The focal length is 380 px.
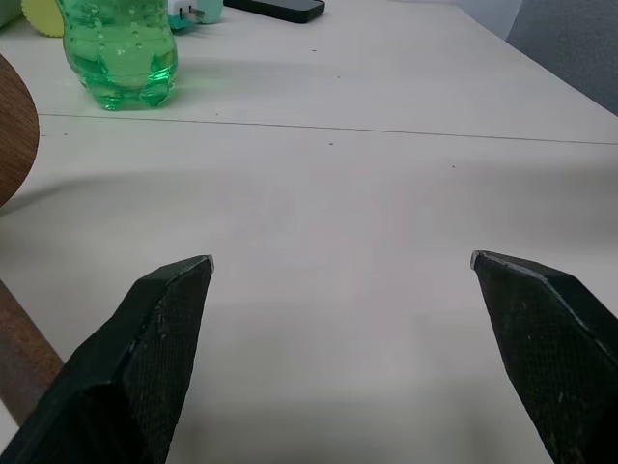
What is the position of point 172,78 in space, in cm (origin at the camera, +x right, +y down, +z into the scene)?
(-8.8, -10.2, 25.4)

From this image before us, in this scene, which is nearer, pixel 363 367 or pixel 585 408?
pixel 585 408

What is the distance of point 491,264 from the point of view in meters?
0.093

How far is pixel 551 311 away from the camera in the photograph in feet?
0.231

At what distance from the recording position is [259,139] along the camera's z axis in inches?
9.16

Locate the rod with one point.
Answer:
(19, 357)

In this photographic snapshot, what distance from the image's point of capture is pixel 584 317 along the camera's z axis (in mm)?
65

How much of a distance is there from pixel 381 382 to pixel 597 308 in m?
0.068

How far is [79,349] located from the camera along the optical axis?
6.1cm

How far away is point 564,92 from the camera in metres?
0.359

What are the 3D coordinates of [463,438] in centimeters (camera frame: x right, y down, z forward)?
(4.4, 5.8, 10.5)

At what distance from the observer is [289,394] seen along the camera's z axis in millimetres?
111

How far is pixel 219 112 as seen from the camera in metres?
0.253

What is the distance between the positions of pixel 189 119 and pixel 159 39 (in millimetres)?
49

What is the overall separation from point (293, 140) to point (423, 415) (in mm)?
171

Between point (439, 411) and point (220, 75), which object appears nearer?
point (439, 411)

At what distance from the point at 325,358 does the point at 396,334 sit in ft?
0.085

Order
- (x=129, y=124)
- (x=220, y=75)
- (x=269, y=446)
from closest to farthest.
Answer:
(x=269, y=446), (x=129, y=124), (x=220, y=75)
